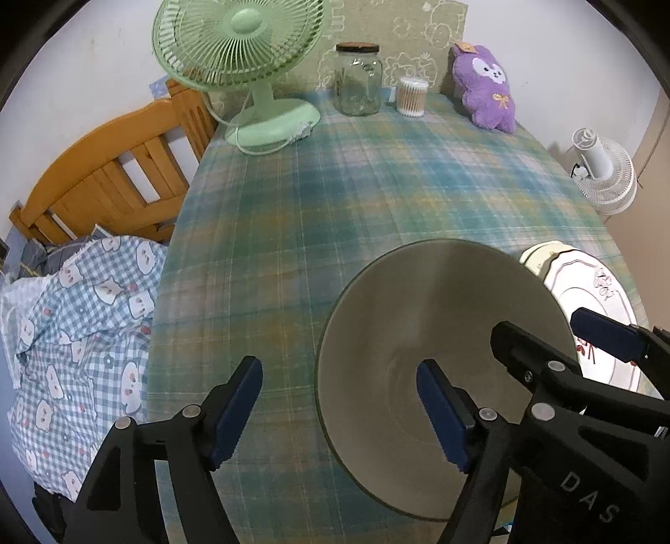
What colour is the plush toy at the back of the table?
The plush toy is purple.
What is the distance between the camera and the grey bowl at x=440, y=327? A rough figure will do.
135mm
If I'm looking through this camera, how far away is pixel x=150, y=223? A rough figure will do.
618mm
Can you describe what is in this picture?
Black gripper fingers reach over a table with a plaid cloth that holds a large bowl, some plates, a green fan, a glass jar, a container of cotton swabs and a purple plush toy, with a wooden headboard and patterned bedding to the left.
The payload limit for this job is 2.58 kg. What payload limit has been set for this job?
The payload limit is 2.58 kg.
